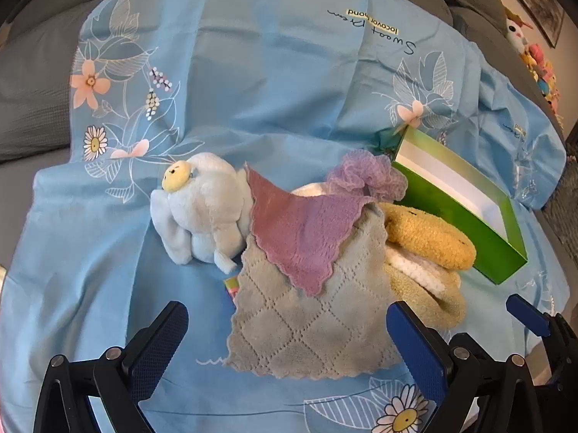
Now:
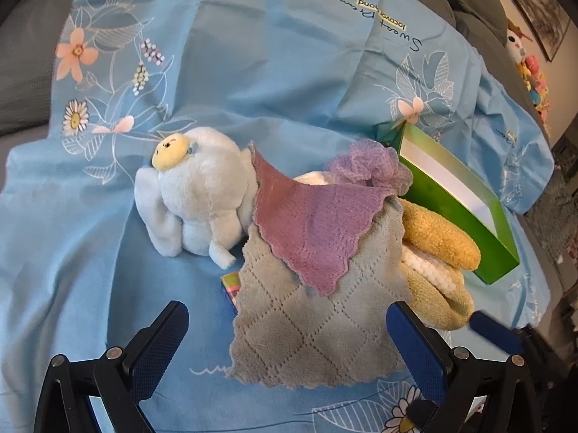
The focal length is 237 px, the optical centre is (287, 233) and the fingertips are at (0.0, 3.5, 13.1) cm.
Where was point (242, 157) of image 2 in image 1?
[237, 177]
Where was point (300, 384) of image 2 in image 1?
[287, 374]
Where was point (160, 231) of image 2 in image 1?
[173, 243]
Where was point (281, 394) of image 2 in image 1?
[274, 384]
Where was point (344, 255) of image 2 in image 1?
[328, 259]
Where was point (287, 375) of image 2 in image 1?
[276, 366]
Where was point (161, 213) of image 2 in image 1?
[173, 228]
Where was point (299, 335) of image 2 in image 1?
[289, 330]
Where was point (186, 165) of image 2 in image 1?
[189, 188]
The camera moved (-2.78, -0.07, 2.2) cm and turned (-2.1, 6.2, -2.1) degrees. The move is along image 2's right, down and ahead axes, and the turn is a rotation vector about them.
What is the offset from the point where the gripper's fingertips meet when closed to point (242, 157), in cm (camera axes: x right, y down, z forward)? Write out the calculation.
Match in image 1: (237, 177)
Lens distortion: small
With the camera's turn undone = (237, 177) rotated by (2.1, -6.2, 2.1) degrees = (211, 164)
Shift in x = 211 - 242 = -31 px
Pixels from centre = 211 - 287 = -76 px
Depth = (focal length * move right - pixels from centre * move ahead) / shift = (237 * (-2.78) - (-76) * 2.2) / (-31) = (-658.86 - (-167.2)) / (-31) = -491.66 / (-31) = 15.9 cm
Right of the camera ≈ -3.2 cm
Down from the camera ≈ -5.4 cm
From the fingertips = (right, down, depth) - fingertips = (-3.2, -5.4, 15.9) - (0.0, 3.5, 13.1) = (-3.2, -8.9, 2.8) cm
Between the fingers? no
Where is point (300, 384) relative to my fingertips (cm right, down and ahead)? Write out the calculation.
Match in image 1: (287, 374)
Lens distortion: too large to triangulate
Depth by eye ≈ 12.9 cm
Right of the camera ≈ 0.8 cm
Down from the camera ≈ 9.6 cm
From the fingertips = (right, down, depth) - fingertips = (0.8, 9.6, 12.9) - (0.0, 3.5, 13.1) = (0.8, 6.1, -0.2) cm
Between the fingers? no
